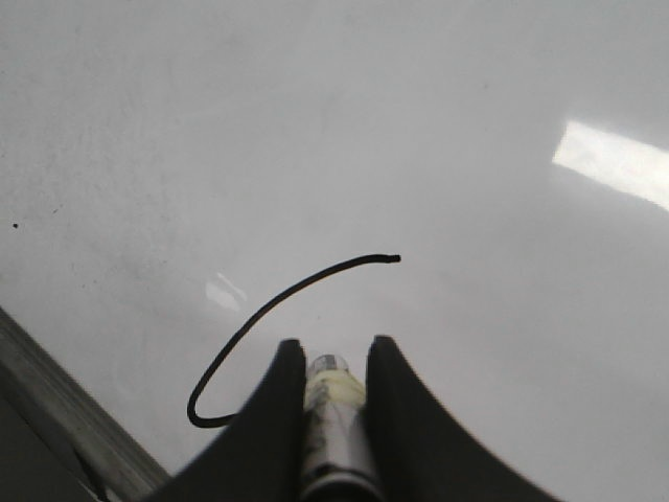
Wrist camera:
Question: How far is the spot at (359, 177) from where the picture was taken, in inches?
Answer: 8.4

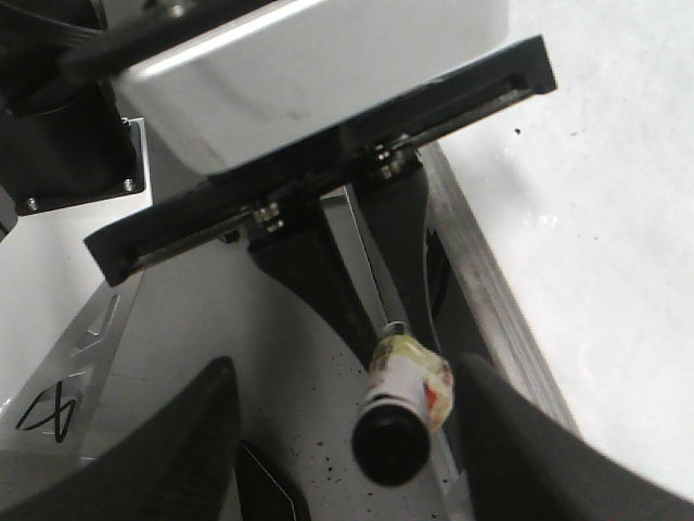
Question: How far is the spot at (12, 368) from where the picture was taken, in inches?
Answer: 14.7

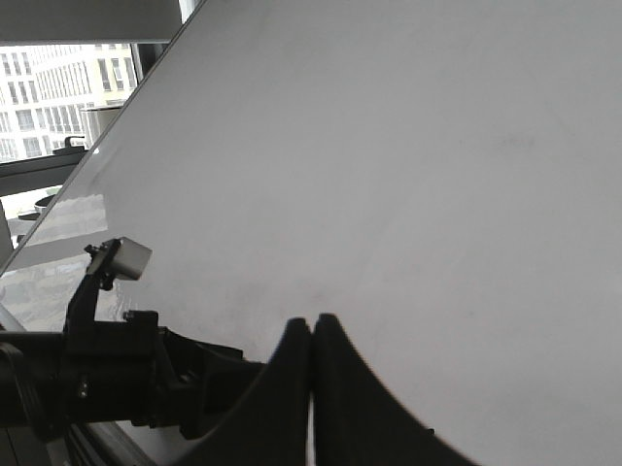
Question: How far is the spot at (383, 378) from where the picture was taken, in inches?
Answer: 12.8

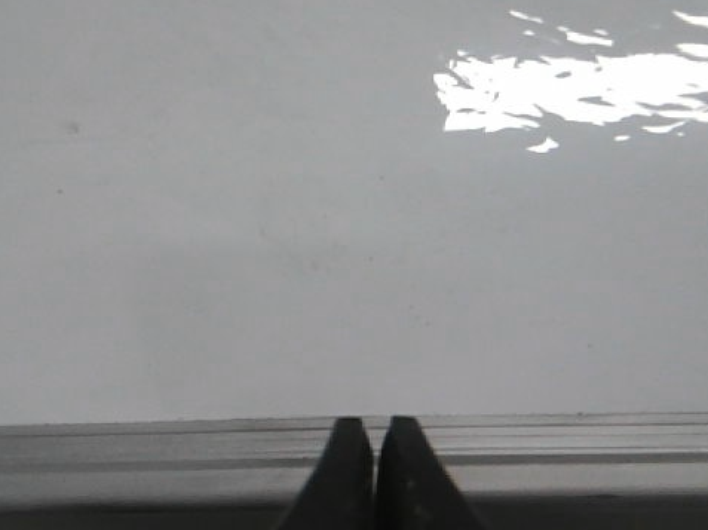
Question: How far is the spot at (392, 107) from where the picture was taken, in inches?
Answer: 7.8

